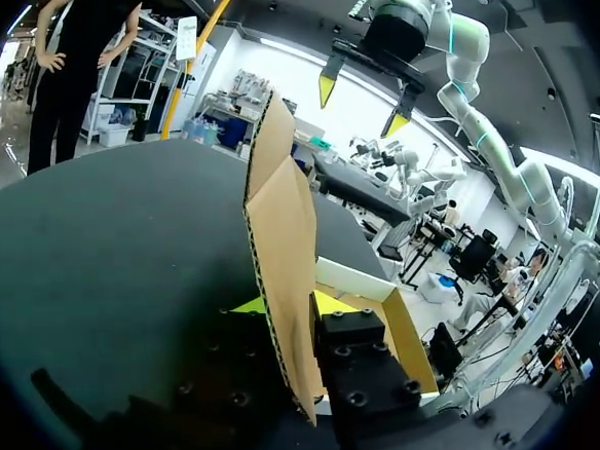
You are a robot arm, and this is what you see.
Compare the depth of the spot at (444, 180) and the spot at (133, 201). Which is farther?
spot at (444, 180)
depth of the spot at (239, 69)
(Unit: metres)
3.9
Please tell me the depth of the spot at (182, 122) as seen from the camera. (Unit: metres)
3.6
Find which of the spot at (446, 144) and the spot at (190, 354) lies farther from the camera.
spot at (446, 144)
